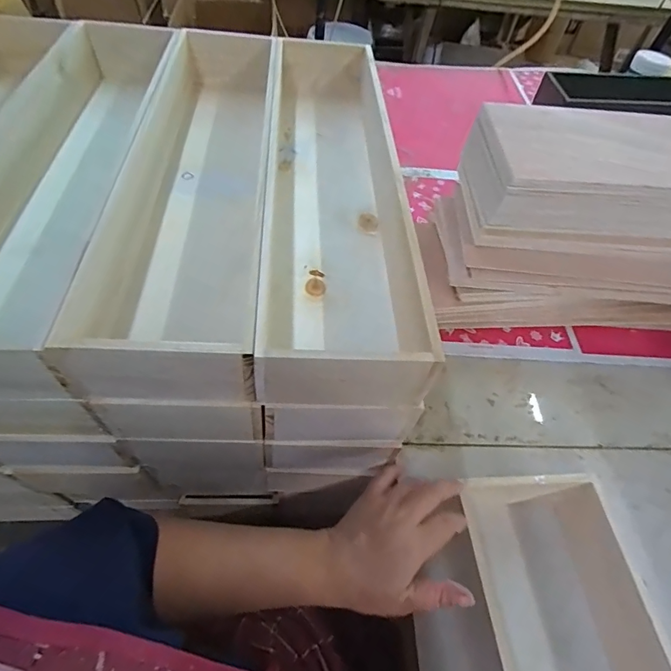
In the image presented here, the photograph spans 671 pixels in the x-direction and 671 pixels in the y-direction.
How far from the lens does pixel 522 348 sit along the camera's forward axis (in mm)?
587

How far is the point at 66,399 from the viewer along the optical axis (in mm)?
338

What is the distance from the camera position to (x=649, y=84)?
911mm

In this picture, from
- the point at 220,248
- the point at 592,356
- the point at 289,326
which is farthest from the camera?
the point at 592,356

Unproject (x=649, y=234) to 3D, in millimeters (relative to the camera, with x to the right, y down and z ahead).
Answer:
(351, -113, 482)

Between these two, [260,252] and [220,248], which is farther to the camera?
[220,248]

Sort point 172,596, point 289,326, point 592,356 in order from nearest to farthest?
point 172,596 < point 289,326 < point 592,356

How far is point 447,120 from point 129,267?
74.5 centimetres

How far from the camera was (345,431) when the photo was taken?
41.0 centimetres

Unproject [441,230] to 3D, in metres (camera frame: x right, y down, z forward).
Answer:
(0.134, -0.134, 0.538)

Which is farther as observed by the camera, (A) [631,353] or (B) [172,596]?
(A) [631,353]

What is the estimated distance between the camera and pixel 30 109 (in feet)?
1.564

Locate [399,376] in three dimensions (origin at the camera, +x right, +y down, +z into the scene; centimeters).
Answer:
(4.9, 3.2, 32.9)

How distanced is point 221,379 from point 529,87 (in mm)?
1113

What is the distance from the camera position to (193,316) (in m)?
0.406

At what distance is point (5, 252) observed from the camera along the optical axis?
16.17 inches

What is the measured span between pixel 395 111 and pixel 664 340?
59.7 centimetres

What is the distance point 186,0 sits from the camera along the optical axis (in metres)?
1.222

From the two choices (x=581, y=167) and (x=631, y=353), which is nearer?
(x=581, y=167)

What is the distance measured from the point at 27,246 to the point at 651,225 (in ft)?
2.193

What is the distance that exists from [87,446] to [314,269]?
0.293 metres

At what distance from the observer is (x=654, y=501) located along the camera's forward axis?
19.06 inches

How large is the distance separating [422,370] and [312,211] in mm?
270
